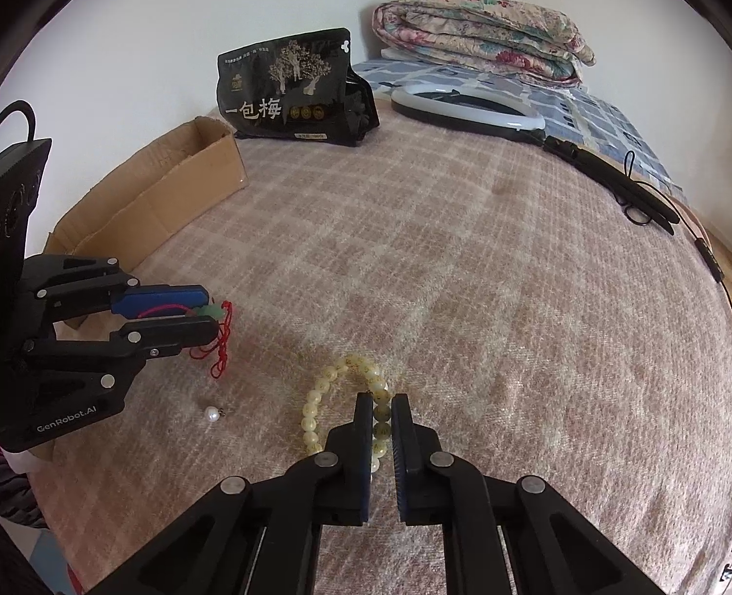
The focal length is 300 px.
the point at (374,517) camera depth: 0.111 m
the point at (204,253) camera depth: 0.227 m
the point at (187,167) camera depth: 0.215 m
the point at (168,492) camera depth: 0.117 m
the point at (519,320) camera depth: 0.168 m
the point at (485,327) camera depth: 0.165 m
